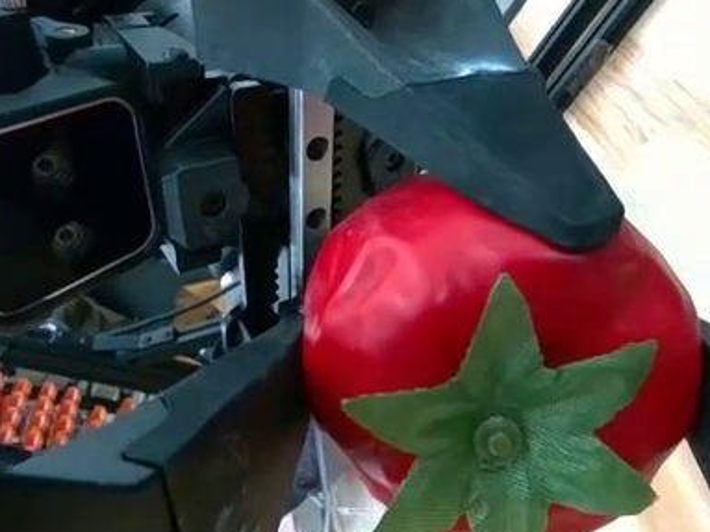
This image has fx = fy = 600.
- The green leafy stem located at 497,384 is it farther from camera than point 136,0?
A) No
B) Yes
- A) No
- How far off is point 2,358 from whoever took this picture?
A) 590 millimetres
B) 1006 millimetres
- A) 590 millimetres
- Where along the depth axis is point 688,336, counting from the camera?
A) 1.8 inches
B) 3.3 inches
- B) 3.3 inches
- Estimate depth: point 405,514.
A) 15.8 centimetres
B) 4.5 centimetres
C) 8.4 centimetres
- C) 8.4 centimetres
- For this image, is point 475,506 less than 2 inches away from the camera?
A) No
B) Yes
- A) No
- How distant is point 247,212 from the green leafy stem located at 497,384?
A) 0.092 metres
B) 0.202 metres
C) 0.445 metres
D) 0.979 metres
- A) 0.092 metres
